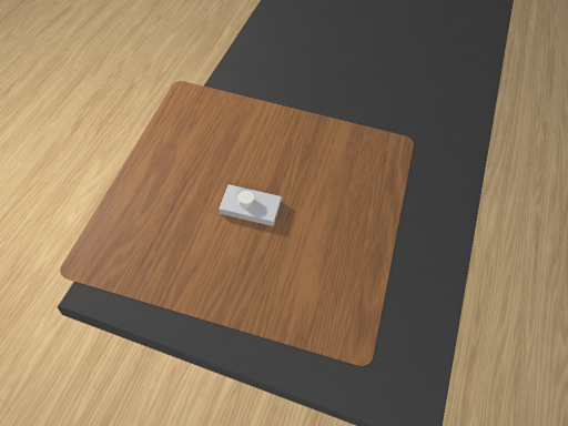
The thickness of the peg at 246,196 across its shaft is 2.5 centimeters.
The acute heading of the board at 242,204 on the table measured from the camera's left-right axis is 13°.
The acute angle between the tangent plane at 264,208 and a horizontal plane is 0°.
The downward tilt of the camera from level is 55°.
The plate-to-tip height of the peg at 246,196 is 1.2 centimeters.
